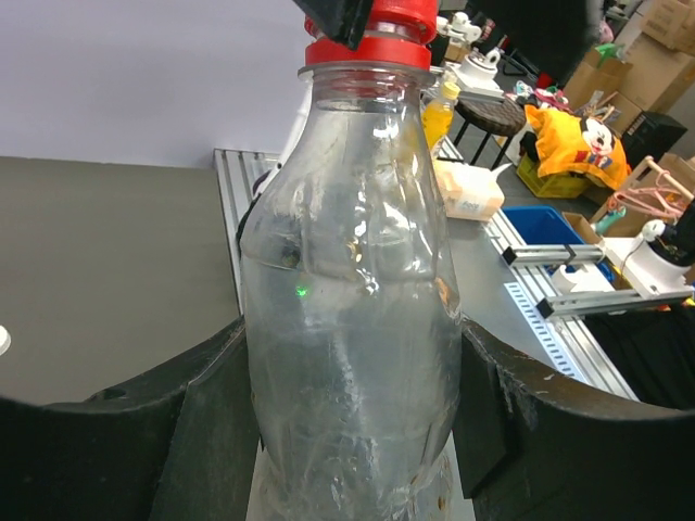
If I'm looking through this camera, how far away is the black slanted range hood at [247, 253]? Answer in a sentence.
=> I don't see any black slanted range hood in this image.
Where in the image do you see a bottle, and how far from the camera (in meters)?
=> [348, 304], 0.087 m
